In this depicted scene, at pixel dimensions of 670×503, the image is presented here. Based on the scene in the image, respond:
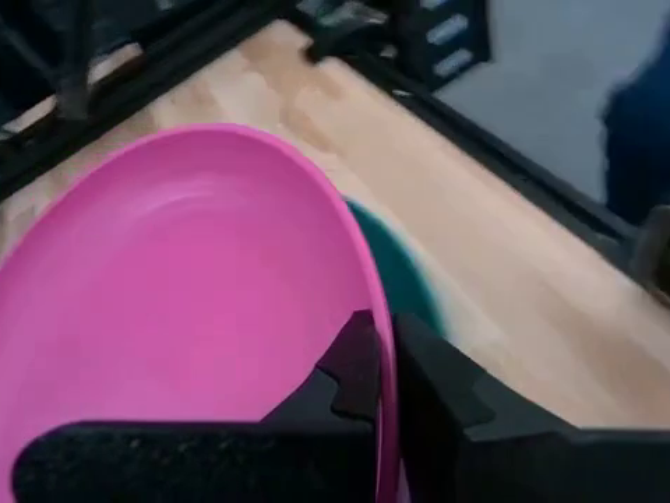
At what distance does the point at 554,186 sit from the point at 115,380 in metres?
0.213

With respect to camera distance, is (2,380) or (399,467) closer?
(399,467)

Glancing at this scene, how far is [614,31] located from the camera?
4.087 ft

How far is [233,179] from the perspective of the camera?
0.515 ft

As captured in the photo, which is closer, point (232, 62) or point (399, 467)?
point (399, 467)

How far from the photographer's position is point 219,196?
16.2cm

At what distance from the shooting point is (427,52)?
0.535 meters

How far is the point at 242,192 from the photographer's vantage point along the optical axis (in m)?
0.155

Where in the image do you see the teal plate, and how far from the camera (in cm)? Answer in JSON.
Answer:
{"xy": [402, 273], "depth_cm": 21.5}

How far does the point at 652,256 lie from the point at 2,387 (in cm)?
24.8

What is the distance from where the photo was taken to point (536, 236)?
211mm

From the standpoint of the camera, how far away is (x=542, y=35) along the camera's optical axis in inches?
52.73

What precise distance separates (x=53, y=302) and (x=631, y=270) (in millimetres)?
231

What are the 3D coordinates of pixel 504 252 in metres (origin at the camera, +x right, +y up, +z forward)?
(0.080, 0.000, 0.213)

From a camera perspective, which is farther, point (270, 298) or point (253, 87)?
point (253, 87)

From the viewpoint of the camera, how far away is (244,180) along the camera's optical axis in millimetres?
154

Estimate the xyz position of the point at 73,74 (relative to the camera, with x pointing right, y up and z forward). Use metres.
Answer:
(-0.236, 0.159, 0.401)

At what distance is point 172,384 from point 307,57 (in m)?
0.311
